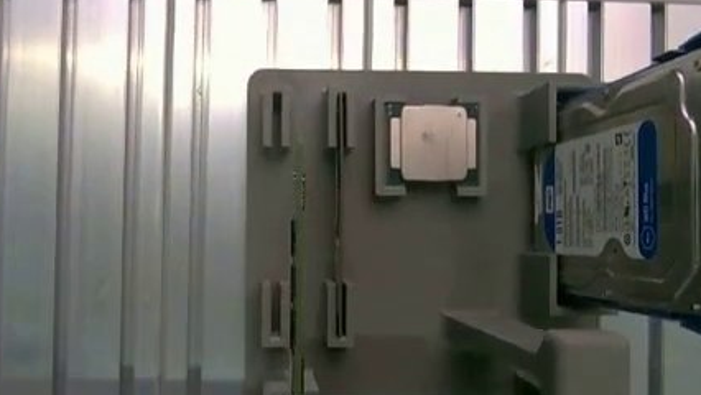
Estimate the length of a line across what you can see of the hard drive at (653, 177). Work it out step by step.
Physical size ≈ 10.3 cm
Opposite edges: (650, 311), (657, 64)
Apparent size = √((657 - 650)² + (311 - 64)²) = 247 px
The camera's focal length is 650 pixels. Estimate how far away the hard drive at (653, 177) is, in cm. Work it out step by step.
Depth = focal length · physical size / apparent size = 650 · 10.3 / 247 = 27.1 cm
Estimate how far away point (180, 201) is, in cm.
38.5
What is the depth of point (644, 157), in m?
0.273
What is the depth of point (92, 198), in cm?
38.4
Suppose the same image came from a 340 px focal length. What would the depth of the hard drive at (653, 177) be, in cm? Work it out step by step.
Depth = focal length · physical size / apparent size = 340 · 10.3 / 247 = 14.2 cm
